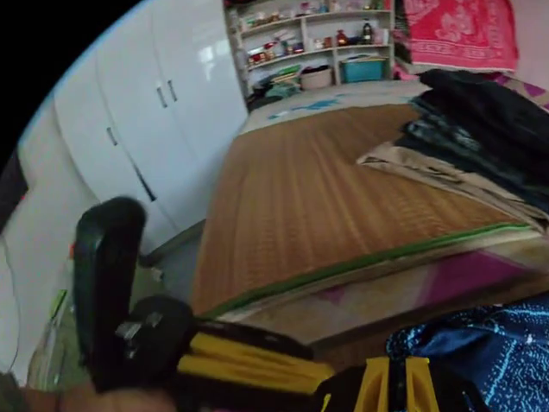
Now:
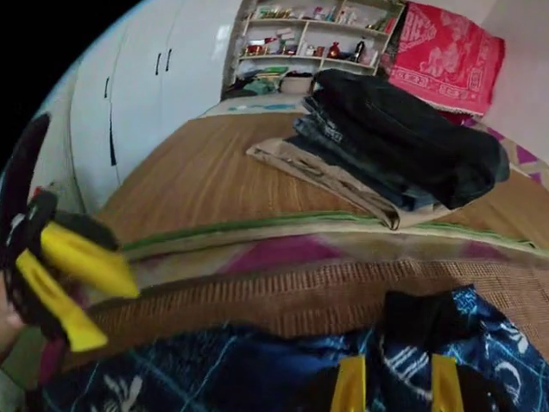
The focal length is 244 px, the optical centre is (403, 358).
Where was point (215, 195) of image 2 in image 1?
[364, 214]
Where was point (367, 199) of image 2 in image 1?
[515, 206]
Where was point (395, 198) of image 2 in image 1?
[544, 206]
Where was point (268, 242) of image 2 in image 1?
[453, 260]
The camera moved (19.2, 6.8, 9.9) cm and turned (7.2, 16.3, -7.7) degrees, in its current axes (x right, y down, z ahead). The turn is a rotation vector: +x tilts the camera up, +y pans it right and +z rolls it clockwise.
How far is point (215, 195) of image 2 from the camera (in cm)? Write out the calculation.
Same point in image 1: (364, 214)
Lens distortion: too large to triangulate
Depth ≈ 31.5 cm
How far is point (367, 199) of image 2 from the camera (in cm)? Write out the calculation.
Same point in image 1: (515, 206)
Lens distortion: too large to triangulate
Depth ≈ 38.8 cm
